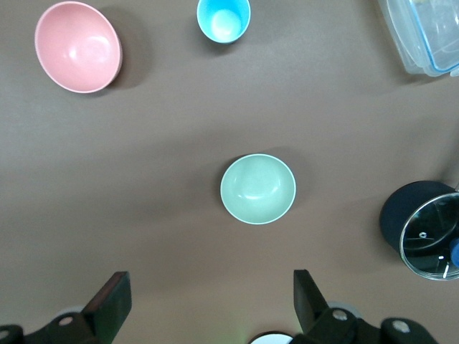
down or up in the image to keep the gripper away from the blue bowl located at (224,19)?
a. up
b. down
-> b.
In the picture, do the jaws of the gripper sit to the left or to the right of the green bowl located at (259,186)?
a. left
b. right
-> a.
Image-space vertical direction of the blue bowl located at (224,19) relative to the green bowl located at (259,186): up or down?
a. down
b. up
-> b.
